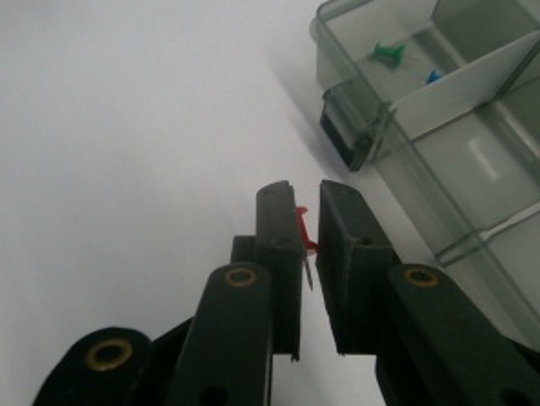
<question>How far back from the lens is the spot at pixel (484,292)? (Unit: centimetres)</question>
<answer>around 12.4 cm</answer>
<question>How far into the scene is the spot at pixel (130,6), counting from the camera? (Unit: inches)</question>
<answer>around 8.0 in</answer>
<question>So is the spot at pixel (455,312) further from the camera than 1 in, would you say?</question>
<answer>yes</answer>
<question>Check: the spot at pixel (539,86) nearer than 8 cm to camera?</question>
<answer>no</answer>
